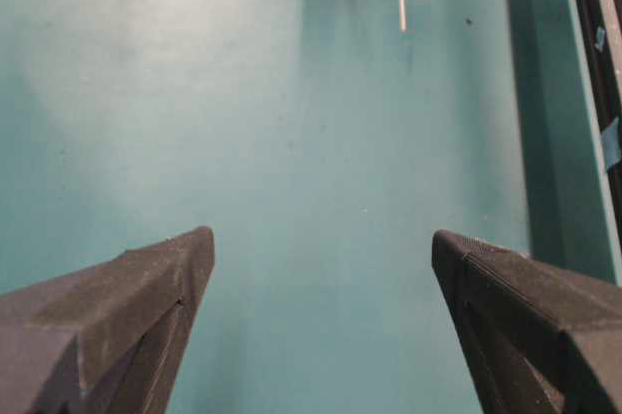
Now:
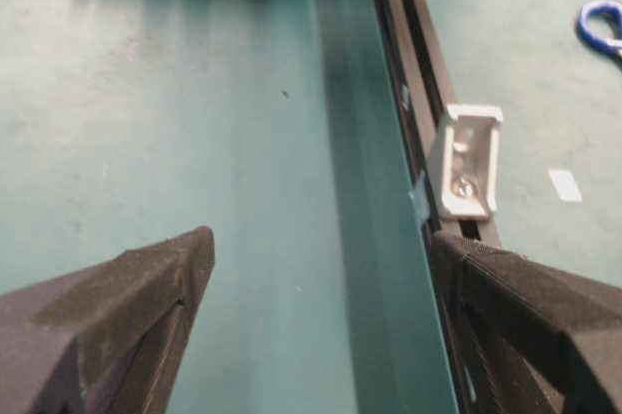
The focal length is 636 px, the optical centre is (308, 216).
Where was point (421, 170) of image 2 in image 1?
[615, 117]
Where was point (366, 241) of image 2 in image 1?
[547, 177]
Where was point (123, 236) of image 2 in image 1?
[328, 158]
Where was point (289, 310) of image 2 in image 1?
[476, 237]
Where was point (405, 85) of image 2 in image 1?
[601, 26]
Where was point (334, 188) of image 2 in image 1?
[517, 123]
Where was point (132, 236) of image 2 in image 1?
[335, 158]
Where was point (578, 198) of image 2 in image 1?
out of view
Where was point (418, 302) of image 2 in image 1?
[595, 239]
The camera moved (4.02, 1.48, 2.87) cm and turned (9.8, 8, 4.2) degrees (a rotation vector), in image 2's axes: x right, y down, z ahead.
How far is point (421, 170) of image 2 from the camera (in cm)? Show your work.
Same point in image 1: (615, 117)
Lens distortion: small
Corrected for the turn = (615, 117) rotated by (-9.8, -8, -4.2) degrees = (505, 211)
Disparity in x = 505 − 421 = 84 px
Pixels from centre = 505 − 308 = 197 px
Depth = (focal length × move right − pixels from centre × move ahead) / disparity = (636 × 4.02 − 197 × 2.87) / 84 = (2556.72 − 565.39) / 84 = 1991.33 / 84 = 23.7 cm
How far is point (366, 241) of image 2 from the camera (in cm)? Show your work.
Same point in image 1: (547, 177)
Lens distortion: small
Corrected for the turn = (547, 177) rotated by (-9.8, -8, -4.2) degrees = (451, 272)
Disparity in x = 451 − 366 = 85 px
Pixels from centre = 451 − 308 = 143 px
Depth = (focal length × move right − pixels from centre × move ahead) / disparity = (636 × 4.02 − 143 × 2.87) / 85 = (2556.72 − 410.41) / 85 = 2146.31 / 85 = 25.3 cm
